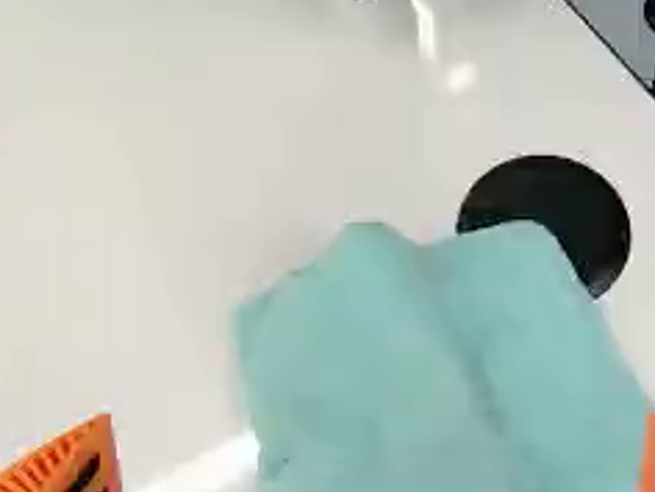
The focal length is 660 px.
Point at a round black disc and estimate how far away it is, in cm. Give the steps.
Location: (562, 195)
Edges: (481, 179), (629, 249)
Size in the image = sqrt((629 - 481)**2 + (249 - 179)**2) = 164 px
True size ~ 8.4 cm
Distance = focal length * true size / size in the image = 660 * 8.4 / 164 = 33.8 cm
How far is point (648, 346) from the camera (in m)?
0.319
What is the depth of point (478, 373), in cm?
30.2
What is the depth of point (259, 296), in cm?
35.5
